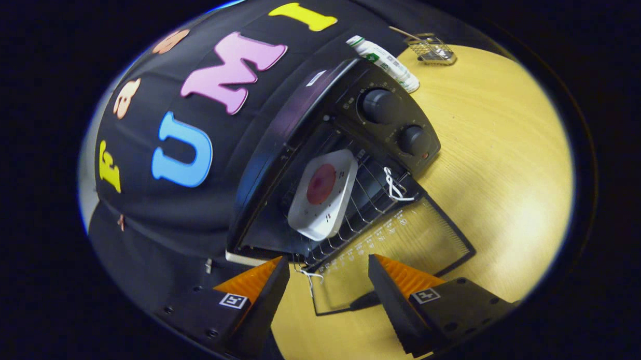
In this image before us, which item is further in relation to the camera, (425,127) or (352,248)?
(352,248)

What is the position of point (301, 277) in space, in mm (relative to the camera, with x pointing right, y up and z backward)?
(-51, -271, -346)

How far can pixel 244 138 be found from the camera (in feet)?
1.939

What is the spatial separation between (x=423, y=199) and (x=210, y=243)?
0.989 meters

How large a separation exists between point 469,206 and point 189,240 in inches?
43.07

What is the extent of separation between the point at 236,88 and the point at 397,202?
652 millimetres

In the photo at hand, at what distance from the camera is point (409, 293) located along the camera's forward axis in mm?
66

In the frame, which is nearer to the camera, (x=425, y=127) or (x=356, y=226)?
(x=425, y=127)

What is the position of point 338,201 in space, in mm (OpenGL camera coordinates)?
(24, -33, -221)

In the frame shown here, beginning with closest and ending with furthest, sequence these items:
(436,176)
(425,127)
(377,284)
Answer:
(377,284) < (425,127) < (436,176)

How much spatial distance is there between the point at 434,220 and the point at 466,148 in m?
0.133

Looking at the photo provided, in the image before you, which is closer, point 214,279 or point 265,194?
point 265,194

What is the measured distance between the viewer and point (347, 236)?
23.6cm

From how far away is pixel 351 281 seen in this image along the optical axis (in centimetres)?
23.9

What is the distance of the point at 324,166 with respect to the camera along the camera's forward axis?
285 millimetres

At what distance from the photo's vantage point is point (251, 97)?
0.519 metres

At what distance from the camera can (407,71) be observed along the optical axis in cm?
26.0

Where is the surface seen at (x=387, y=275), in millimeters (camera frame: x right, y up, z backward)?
(46, -76, -95)

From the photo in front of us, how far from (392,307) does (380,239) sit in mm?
184

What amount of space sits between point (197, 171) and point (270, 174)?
63.7 centimetres

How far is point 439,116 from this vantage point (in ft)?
0.762

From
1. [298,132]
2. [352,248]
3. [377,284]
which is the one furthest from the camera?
[352,248]

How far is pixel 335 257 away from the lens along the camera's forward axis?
0.299 m
